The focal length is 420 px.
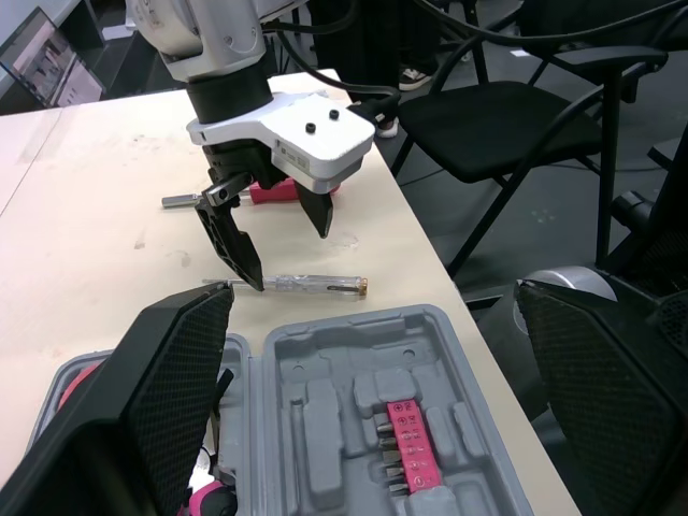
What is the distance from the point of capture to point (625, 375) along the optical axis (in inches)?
2.52

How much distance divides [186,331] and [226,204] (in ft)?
0.663

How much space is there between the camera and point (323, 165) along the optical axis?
0.680 ft

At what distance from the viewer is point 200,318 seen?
0.081 metres

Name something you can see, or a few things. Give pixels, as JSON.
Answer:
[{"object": "black chair", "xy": [505, 119]}]

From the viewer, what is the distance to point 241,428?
0.226 meters

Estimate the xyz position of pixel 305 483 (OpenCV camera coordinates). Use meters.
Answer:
(-0.019, 0.109, 0.203)

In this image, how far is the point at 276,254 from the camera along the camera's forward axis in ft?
1.154

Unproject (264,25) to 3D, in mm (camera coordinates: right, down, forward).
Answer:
(-47, -137, 246)

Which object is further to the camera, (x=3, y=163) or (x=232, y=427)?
(x=3, y=163)

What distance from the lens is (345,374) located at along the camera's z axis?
25.0 cm

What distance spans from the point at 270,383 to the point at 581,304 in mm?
197

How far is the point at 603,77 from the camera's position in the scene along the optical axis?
86.2cm

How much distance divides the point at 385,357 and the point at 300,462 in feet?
0.263

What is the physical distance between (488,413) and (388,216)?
0.199m

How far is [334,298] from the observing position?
31.2 centimetres

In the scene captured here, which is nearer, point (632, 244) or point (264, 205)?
point (264, 205)

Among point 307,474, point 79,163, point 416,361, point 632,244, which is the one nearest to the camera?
point 307,474
